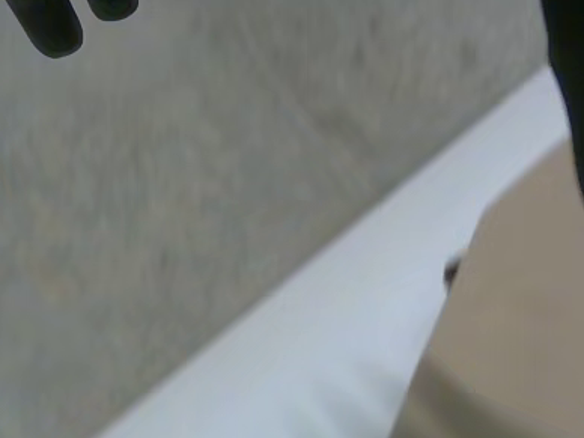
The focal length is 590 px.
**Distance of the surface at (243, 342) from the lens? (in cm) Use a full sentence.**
From the lens, the surface at (243, 342) is about 58.8 centimeters away.

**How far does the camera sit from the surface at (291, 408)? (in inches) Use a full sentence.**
From where the picture was taken, the surface at (291, 408) is about 17.2 inches away.

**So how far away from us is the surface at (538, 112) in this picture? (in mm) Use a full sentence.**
Looking through the camera, the surface at (538, 112) is about 608 millimeters away.

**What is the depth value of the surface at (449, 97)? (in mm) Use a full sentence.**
Seen from the camera, the surface at (449, 97) lies at a depth of 690 millimeters.

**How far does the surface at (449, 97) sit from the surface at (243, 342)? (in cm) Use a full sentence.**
A straight line from the surface at (243, 342) to the surface at (449, 97) would be 36.7 centimeters long.

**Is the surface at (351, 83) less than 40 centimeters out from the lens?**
no

